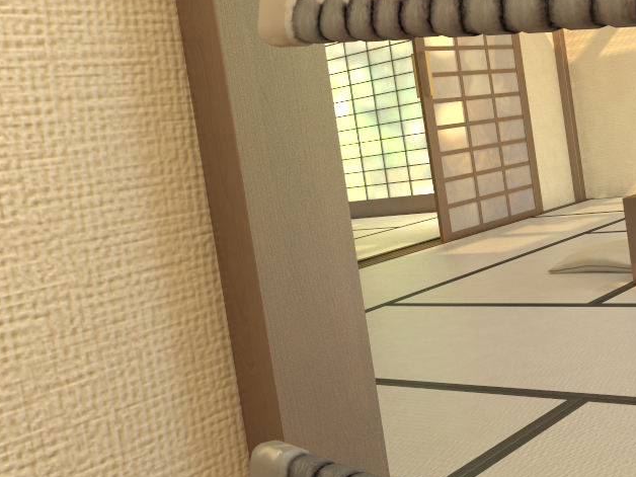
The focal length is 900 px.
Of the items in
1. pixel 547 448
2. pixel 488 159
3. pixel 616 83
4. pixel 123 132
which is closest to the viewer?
pixel 123 132

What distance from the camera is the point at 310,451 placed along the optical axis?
1.22 metres

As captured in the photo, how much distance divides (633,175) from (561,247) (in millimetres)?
2712

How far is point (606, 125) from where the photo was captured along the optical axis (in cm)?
729

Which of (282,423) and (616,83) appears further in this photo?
(616,83)

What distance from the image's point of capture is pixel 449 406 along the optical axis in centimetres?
234

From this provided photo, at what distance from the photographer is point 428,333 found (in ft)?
10.7

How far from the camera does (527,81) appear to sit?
706cm

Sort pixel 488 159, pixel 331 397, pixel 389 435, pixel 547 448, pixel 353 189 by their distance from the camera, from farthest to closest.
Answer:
pixel 353 189 → pixel 488 159 → pixel 389 435 → pixel 547 448 → pixel 331 397

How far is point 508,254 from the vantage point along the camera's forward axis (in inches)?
194

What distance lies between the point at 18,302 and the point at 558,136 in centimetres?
682

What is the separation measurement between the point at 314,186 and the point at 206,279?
0.19m

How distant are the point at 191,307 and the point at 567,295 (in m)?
2.62

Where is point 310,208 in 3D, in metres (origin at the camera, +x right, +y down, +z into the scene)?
(-0.01, -0.04, 1.24)

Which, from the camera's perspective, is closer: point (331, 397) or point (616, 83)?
point (331, 397)

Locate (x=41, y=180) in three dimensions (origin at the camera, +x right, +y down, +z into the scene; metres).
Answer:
(-0.31, -0.07, 1.05)

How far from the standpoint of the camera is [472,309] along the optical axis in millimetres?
3567

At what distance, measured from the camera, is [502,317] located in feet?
10.9

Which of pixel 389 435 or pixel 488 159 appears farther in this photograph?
pixel 488 159

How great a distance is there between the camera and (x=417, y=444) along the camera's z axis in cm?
210

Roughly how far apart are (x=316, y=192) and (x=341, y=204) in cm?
5

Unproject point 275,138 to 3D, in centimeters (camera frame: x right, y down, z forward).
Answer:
(-6, -13, 120)

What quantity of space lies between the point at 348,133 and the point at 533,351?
22.1ft
